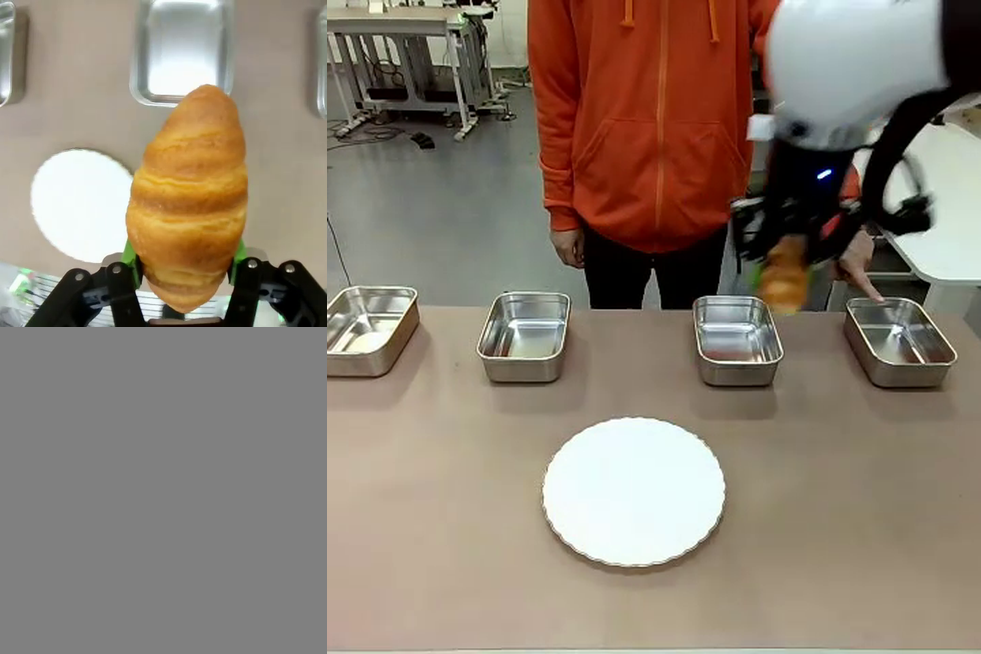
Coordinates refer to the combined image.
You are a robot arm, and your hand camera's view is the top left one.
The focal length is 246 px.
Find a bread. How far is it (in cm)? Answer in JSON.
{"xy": [188, 197], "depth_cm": 9.9}
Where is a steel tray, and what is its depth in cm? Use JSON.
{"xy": [182, 51], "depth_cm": 34.3}
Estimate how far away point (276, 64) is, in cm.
33.7
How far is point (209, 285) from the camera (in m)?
0.111
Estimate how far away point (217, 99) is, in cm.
10.1
